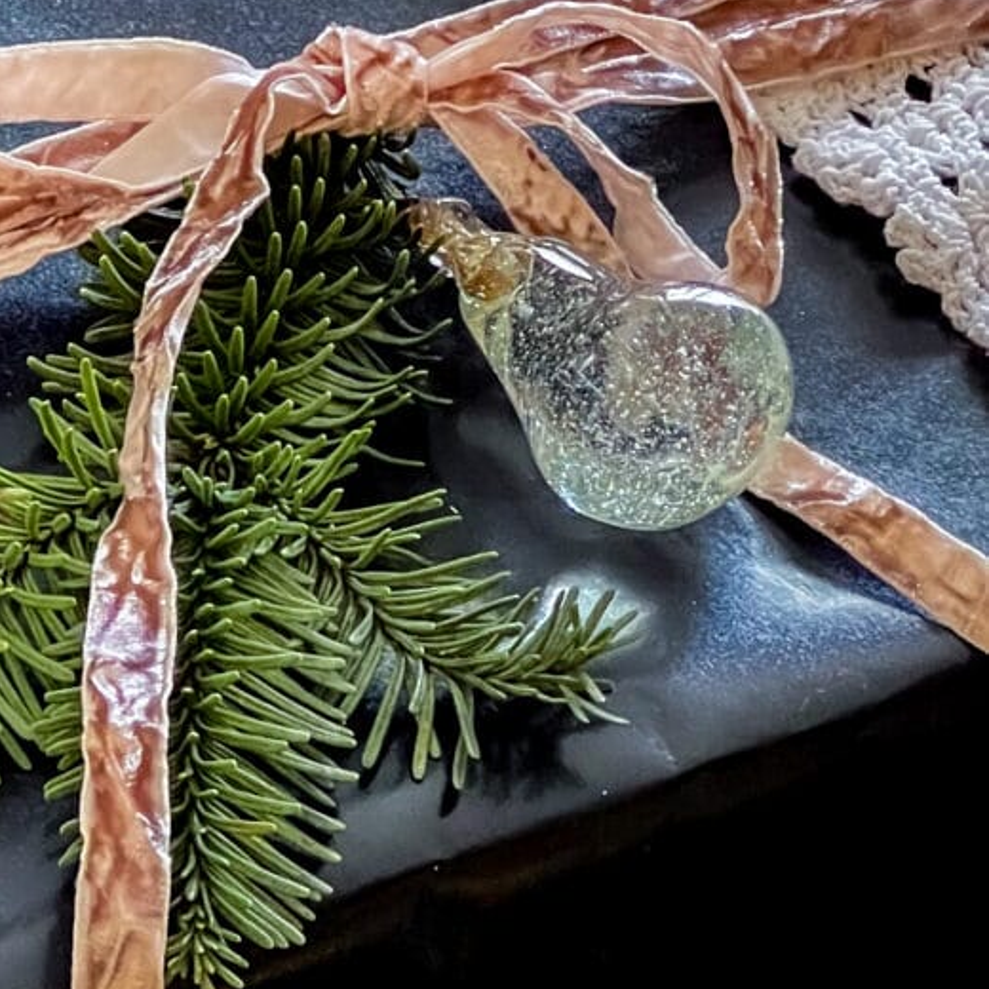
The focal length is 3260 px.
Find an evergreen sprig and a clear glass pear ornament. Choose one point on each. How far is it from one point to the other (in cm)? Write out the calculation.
Evergreen sprig: at (246, 571), depth ≈ 46.3 cm
Clear glass pear ornament: at (617, 371), depth ≈ 46.8 cm
Difference across the image ≈ 6.0 cm
Depth difference = 46.8 - 46.3 = 0.5 cm
Straight-line distance = √(difference across the image² + depth difference²) = √(6.0² + 0.5²) = 6.0 cm
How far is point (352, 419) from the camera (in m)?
0.49
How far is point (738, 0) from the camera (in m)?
0.54
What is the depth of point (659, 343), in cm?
46.7
